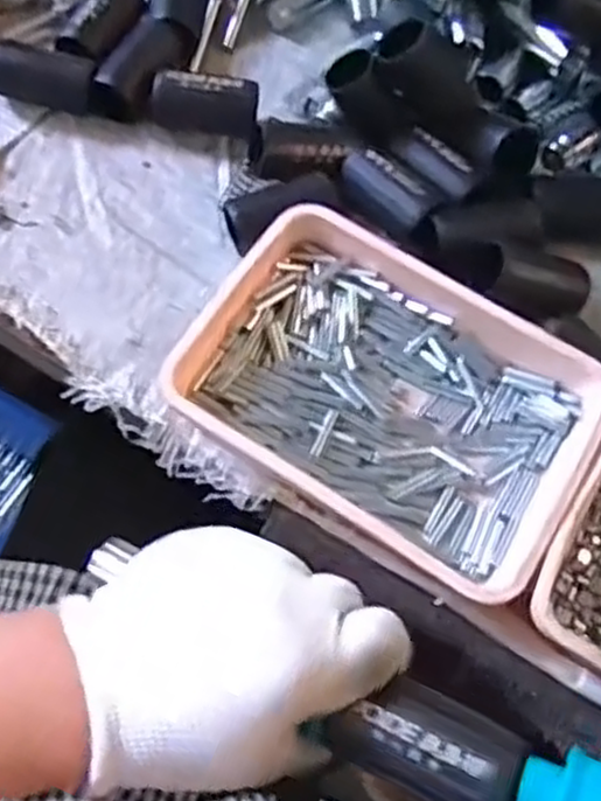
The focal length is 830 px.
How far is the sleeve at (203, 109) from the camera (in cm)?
50.7
